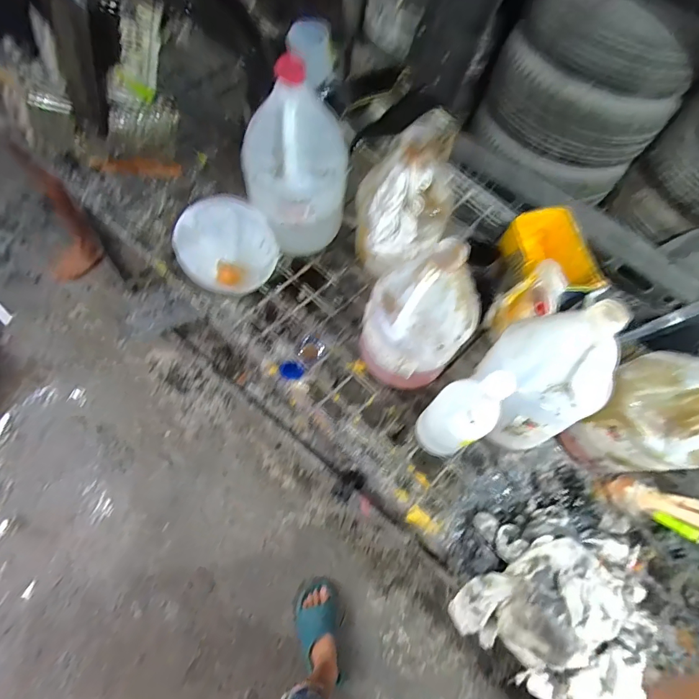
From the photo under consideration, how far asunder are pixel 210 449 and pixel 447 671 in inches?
38.55

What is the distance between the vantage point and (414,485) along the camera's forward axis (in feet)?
2.138

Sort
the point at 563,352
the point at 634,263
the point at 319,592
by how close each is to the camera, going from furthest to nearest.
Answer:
the point at 634,263 → the point at 319,592 → the point at 563,352

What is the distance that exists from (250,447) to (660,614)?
112.3 centimetres

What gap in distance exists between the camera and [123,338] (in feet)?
4.834

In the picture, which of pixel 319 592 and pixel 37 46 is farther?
pixel 319 592

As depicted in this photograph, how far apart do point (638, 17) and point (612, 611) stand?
1.539 m

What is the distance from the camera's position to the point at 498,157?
60.95 inches

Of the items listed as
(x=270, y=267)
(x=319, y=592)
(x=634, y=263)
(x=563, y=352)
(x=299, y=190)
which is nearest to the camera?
(x=563, y=352)

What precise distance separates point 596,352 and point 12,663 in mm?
1702

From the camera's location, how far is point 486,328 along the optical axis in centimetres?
65.1

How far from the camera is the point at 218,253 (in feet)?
2.432

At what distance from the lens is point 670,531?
0.645 metres

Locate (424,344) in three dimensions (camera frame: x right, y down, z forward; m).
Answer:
(0.102, -0.007, 0.552)

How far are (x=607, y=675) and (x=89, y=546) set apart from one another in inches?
54.15

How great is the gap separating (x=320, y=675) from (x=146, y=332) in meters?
1.165

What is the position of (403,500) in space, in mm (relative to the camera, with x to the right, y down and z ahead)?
(87, 240, 642)

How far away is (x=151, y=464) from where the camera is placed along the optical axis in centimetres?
133.0

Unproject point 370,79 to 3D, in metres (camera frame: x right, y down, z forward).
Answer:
(0.043, -0.537, 0.800)

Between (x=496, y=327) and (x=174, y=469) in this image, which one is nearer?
(x=496, y=327)

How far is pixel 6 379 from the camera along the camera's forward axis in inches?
58.40

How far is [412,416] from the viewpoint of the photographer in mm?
705

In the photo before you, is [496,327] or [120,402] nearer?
[496,327]
